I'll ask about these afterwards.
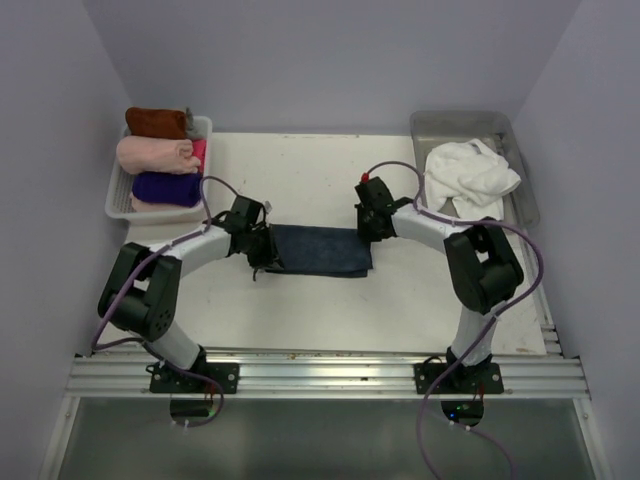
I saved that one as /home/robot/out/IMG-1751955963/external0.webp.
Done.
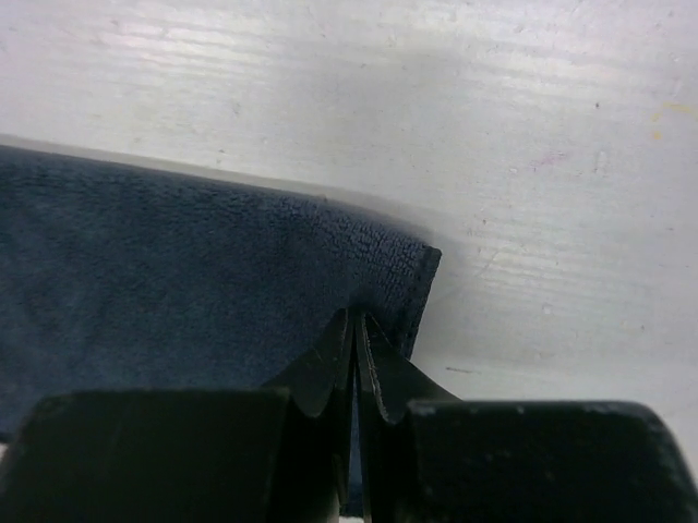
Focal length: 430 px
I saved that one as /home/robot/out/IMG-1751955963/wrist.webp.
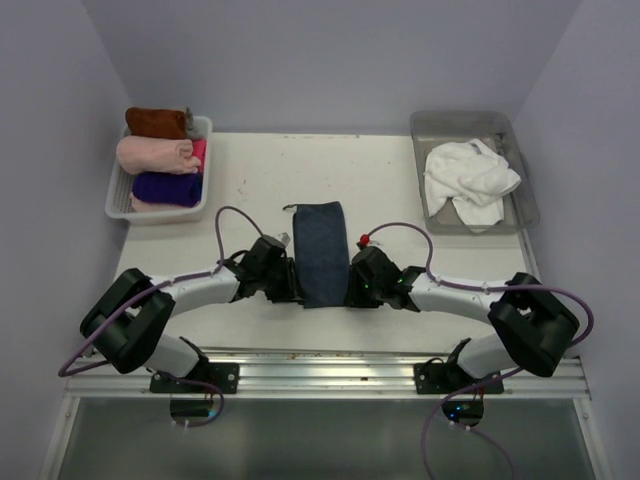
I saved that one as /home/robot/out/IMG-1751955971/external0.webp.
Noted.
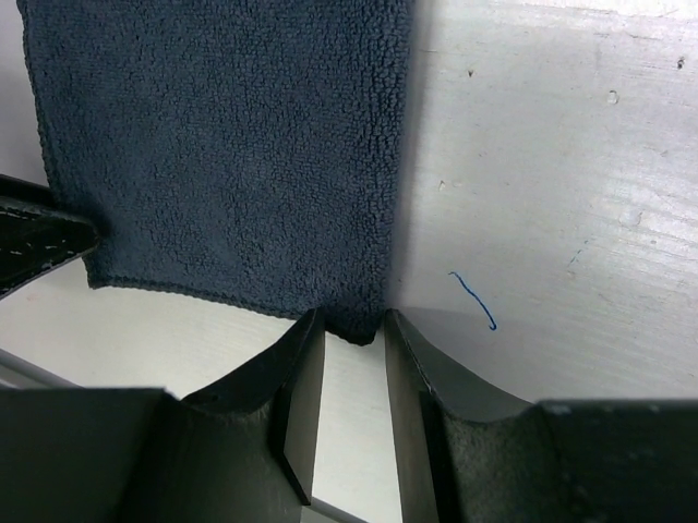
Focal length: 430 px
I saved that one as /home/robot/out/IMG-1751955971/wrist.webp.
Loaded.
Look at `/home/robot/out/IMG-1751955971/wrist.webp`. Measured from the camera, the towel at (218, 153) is 0.145 meters away.
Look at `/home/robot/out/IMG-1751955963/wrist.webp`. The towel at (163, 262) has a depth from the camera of 0.160 meters.
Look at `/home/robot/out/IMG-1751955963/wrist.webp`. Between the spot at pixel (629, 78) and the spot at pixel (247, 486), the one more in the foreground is the spot at pixel (247, 486).
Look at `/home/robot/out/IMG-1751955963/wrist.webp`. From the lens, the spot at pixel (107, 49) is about 0.139 meters away.
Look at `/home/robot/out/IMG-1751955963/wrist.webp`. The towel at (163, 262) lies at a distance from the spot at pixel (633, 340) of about 0.175 meters.
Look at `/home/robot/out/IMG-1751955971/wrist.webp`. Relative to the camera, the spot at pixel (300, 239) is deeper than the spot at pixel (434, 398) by 0.074 meters.
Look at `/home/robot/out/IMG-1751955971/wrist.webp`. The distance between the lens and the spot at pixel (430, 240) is 0.135 meters.
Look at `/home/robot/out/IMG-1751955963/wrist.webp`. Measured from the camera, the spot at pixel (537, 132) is 0.133 meters away.
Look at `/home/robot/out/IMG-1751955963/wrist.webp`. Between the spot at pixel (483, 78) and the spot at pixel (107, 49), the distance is 0.122 meters.
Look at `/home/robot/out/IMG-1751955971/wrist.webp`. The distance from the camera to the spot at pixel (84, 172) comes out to 0.167 meters.
